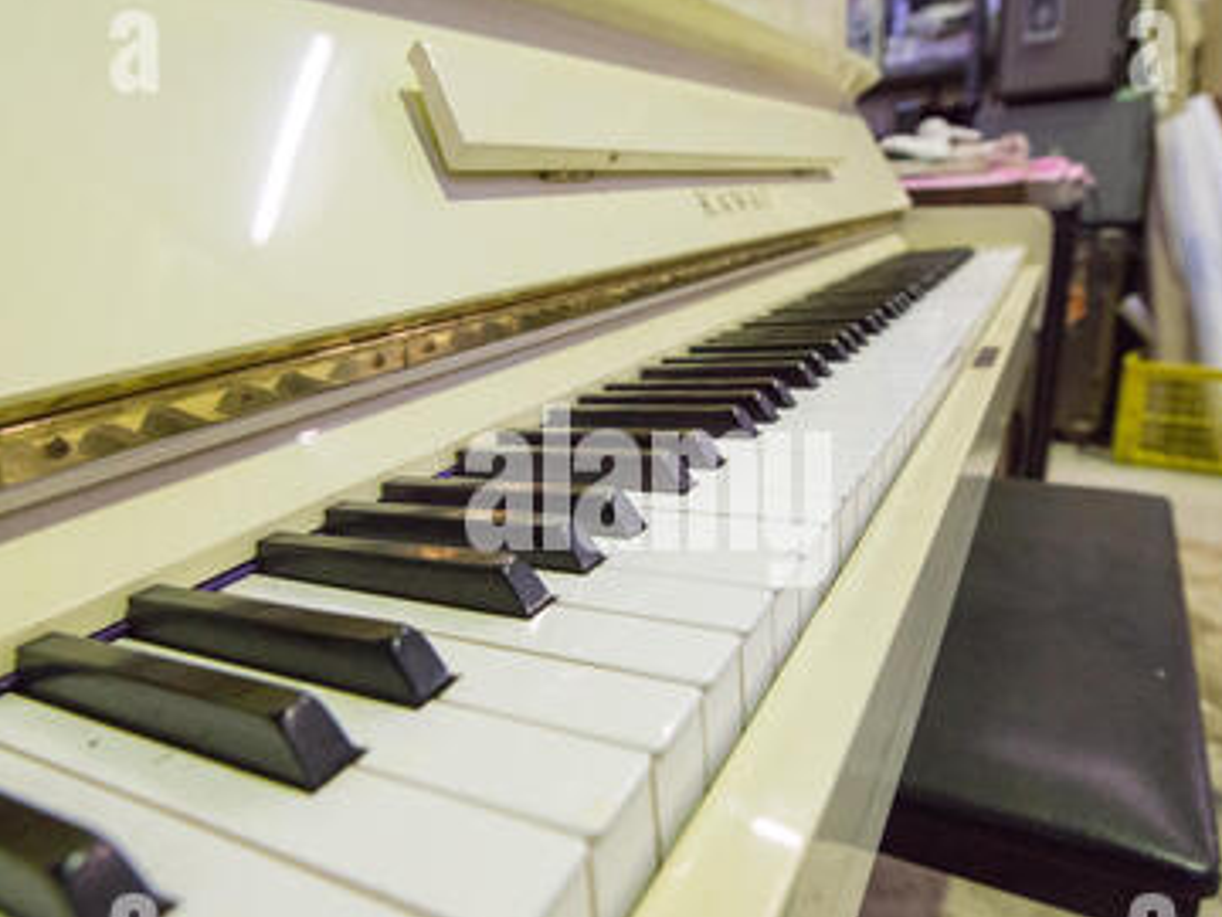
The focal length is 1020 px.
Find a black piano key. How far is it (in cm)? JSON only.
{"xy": [188, 708], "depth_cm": 24.9}
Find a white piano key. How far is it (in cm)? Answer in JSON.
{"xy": [351, 840], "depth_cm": 22.0}
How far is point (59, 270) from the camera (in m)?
0.297
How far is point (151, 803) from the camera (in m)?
0.236
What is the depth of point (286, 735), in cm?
23.5
